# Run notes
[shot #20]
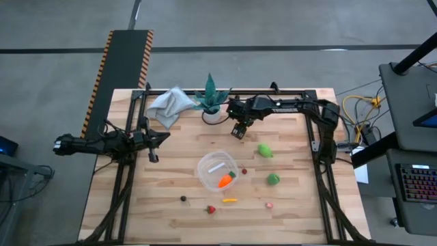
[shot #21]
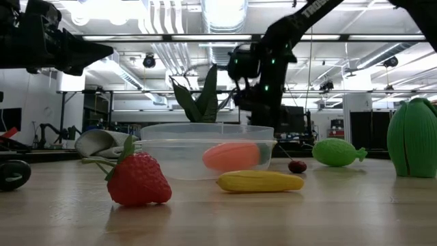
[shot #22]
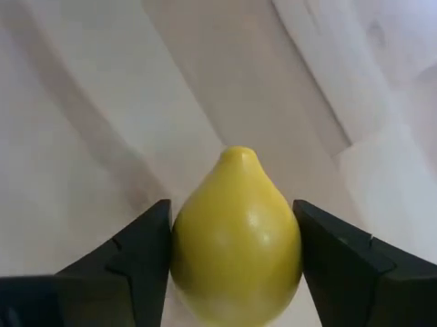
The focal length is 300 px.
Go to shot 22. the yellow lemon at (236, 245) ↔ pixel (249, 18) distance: 4.4 inches
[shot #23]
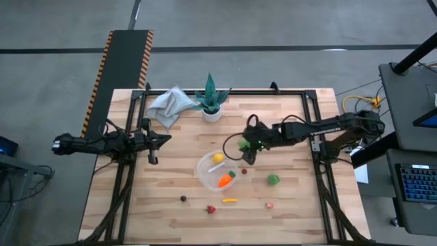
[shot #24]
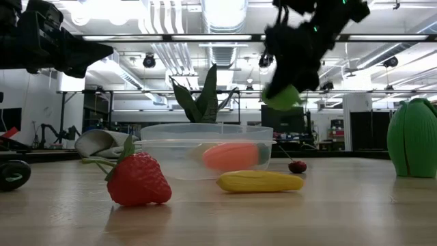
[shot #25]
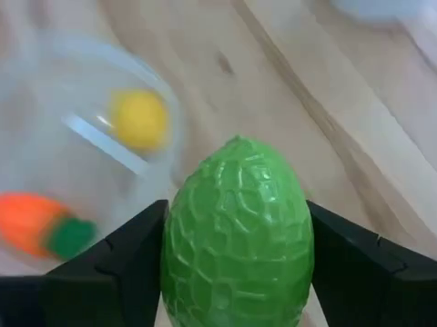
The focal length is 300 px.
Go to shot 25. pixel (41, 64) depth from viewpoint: 11.3 inches
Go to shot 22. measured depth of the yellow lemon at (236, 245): 3.3 inches
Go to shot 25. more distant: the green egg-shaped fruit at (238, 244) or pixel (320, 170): pixel (320, 170)
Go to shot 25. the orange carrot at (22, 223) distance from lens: 7.7 inches
